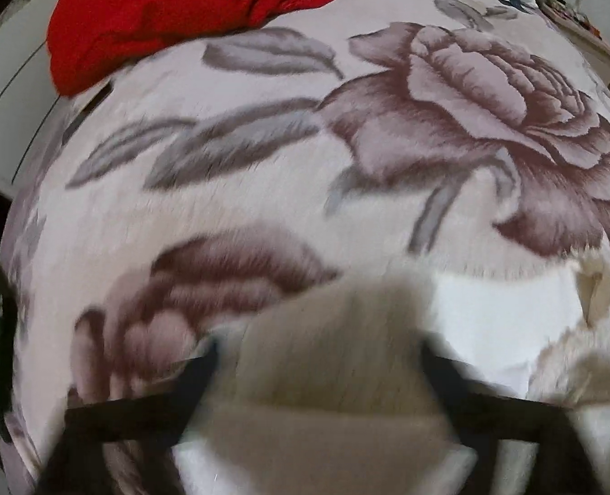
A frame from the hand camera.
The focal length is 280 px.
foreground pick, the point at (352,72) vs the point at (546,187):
point at (546,187)
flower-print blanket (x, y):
(270,176)
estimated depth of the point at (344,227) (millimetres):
214
